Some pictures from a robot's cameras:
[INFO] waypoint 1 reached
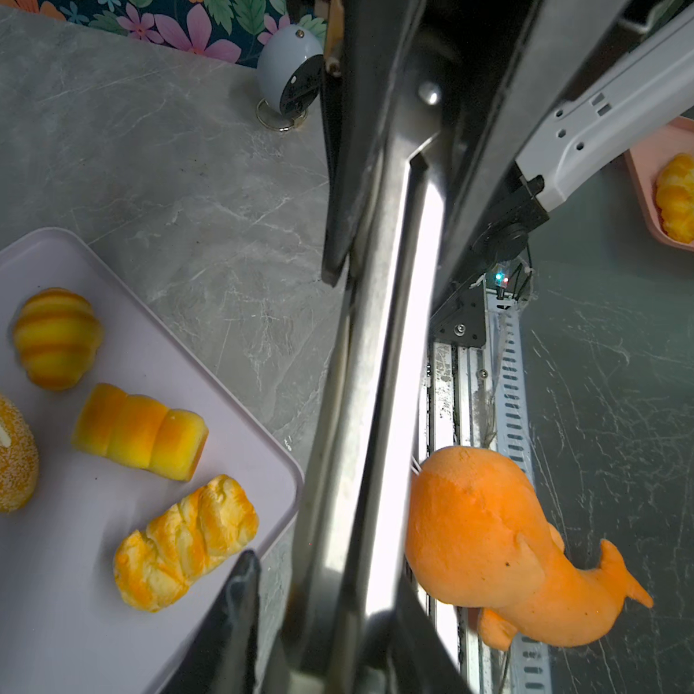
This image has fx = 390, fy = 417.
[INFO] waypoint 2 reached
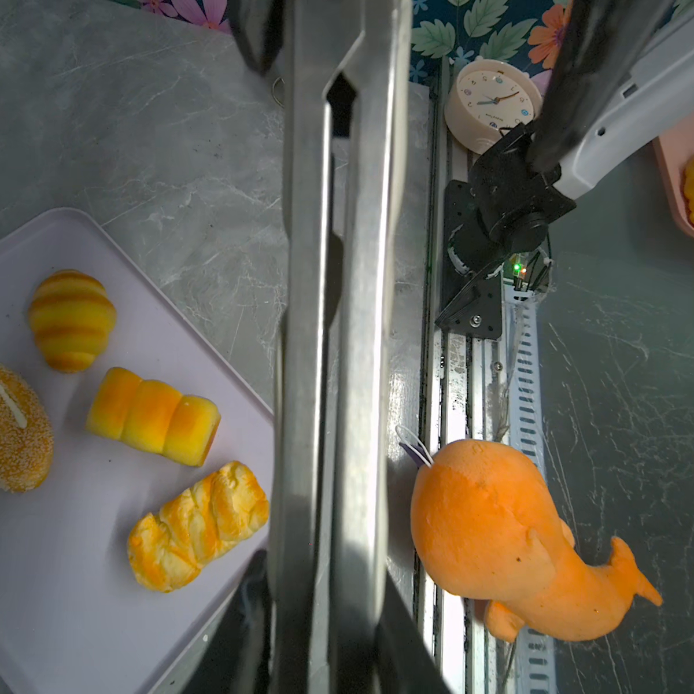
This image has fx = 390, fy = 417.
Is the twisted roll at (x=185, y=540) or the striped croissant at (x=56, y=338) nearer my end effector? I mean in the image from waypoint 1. From the fingertips, the nearer of the twisted roll at (x=185, y=540) and the striped croissant at (x=56, y=338) is the twisted roll.
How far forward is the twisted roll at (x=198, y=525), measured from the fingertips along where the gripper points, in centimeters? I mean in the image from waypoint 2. For the fingertips to be even with the twisted roll at (x=198, y=525), the arm must advance 15.3 cm.
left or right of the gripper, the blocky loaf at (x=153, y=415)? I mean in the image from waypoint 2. With the gripper as reference, the blocky loaf at (x=153, y=415) sits to the left.
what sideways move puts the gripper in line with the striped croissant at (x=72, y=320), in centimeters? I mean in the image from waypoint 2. The left/right gap between the gripper fingers and the striped croissant at (x=72, y=320) measures 20.8 cm left.
